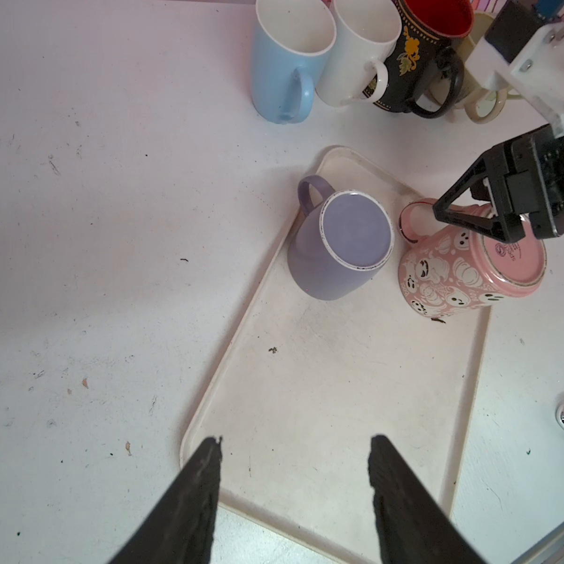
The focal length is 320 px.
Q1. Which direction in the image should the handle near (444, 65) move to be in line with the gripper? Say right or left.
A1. Left

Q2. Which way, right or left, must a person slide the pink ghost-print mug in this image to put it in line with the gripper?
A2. Left

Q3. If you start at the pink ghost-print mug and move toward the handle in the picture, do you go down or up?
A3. Up

